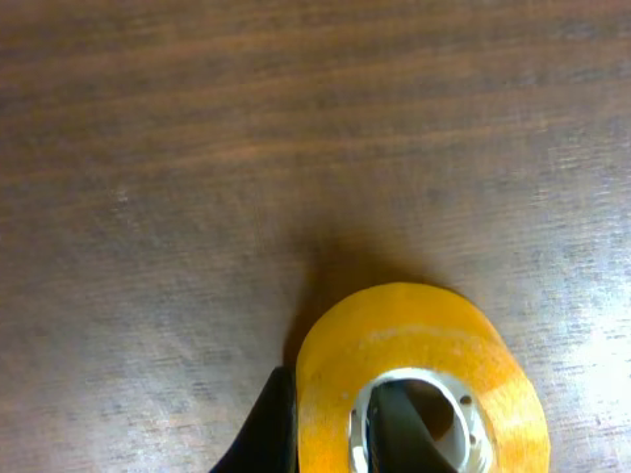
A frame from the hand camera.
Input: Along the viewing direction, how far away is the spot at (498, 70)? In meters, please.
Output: 0.078
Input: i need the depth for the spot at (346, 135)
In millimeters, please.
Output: 83
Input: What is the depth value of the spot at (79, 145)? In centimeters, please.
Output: 8.4
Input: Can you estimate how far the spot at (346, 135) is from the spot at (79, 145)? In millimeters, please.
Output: 51
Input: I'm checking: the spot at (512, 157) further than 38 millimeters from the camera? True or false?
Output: True.
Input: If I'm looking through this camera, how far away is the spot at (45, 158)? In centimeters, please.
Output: 8.5
